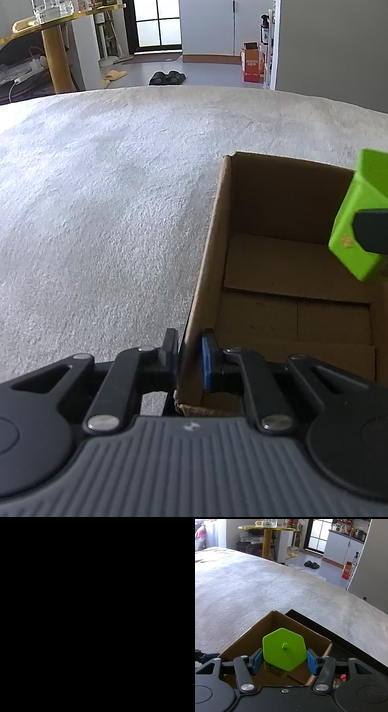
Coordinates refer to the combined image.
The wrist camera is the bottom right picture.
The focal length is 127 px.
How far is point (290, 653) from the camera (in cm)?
12.1
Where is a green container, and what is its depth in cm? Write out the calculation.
Position in the image: (284, 653)
Endpoints: (271, 632), (297, 666)
Apparent span = sqrt((297 - 271)^2 + (666 - 632)^2) = 43 px
Actual span: about 4.3 cm
Distance = focal length * actual span / apparent span = 127 * 4.3 / 43 = 12.7 cm
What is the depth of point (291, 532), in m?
2.341
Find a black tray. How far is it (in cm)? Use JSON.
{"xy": [340, 643], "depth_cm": 32.3}
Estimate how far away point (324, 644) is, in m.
0.229
